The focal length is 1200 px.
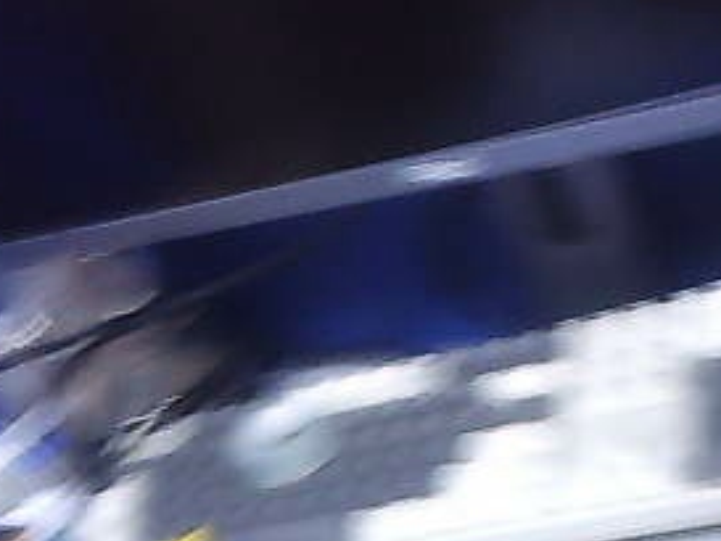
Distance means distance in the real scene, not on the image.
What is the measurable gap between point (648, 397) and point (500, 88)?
0.161 m

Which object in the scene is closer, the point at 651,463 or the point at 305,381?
the point at 651,463

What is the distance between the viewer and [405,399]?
0.636m

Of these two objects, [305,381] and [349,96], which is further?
[305,381]

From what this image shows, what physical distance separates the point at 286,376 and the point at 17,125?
22.6cm

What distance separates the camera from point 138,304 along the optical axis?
2.489ft

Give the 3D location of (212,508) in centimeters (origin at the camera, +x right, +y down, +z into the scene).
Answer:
(-7.8, 12.7, 64.8)

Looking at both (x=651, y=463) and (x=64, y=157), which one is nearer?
(x=651, y=463)

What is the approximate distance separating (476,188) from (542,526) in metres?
0.238

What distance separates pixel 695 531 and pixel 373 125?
235 millimetres

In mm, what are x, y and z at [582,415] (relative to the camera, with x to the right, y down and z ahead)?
(106, 69, 564)

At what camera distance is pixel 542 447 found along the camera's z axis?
56.0 centimetres

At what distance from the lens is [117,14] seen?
583 mm

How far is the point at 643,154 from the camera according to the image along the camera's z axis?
0.618 metres

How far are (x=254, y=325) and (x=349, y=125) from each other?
0.288 m

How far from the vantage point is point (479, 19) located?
50.3cm

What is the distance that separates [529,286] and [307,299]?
15.7 centimetres

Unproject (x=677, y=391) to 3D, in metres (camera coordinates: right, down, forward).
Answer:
(0.148, 0.056, 0.547)

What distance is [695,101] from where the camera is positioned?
0.476 m

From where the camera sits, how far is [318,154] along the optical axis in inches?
22.55

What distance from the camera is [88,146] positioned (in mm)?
634
